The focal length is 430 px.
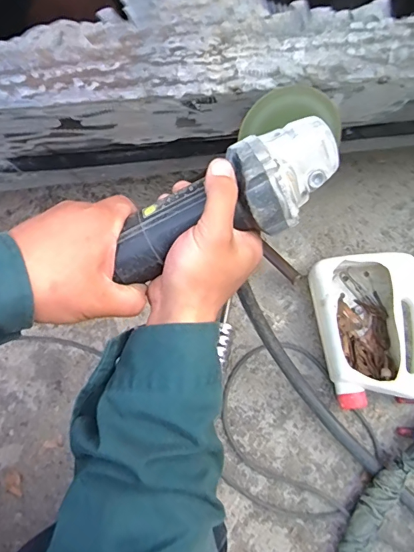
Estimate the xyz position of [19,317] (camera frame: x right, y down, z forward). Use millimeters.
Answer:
(-123, 27, 298)

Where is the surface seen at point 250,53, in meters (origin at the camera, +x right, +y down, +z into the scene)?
(0.036, -0.180, 0.338)

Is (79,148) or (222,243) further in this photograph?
(79,148)

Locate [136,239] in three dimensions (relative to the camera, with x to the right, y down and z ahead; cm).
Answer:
(-5.4, -2.9, 34.1)

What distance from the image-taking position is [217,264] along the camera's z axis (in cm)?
31.5

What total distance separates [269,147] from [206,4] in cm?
10.9

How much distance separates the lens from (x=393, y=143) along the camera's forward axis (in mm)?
520

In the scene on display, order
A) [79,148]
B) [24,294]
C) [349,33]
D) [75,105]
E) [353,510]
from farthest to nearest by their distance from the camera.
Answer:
[353,510]
[79,148]
[75,105]
[349,33]
[24,294]

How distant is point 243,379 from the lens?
0.707 meters

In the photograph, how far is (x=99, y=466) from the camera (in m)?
0.320

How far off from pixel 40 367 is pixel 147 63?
563mm

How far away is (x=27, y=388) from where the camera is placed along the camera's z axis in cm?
73.8

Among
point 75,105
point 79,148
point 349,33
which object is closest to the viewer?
point 349,33

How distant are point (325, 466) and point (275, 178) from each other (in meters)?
0.518

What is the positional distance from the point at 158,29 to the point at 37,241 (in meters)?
0.179

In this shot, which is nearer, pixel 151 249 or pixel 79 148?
pixel 151 249

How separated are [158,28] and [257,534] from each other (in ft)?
2.143

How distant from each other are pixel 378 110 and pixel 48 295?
36.3cm

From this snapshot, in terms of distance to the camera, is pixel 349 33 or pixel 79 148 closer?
pixel 349 33

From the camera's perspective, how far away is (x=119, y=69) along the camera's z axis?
344mm

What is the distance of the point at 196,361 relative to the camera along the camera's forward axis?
316 millimetres

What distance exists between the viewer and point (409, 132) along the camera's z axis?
1.605 ft

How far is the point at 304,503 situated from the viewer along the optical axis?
25.15 inches
